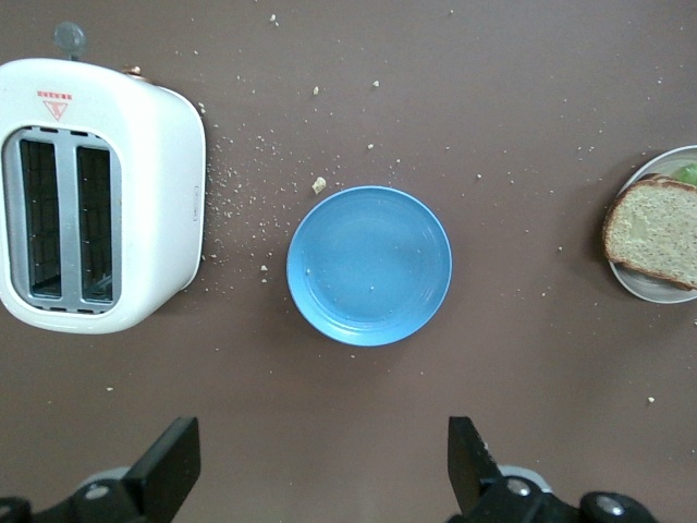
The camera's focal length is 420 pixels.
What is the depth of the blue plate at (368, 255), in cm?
50.5
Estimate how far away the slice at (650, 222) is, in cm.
50.6
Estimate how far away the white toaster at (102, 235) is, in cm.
33.9
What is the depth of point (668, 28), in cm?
48.1
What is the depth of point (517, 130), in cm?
49.7
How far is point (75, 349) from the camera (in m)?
0.528
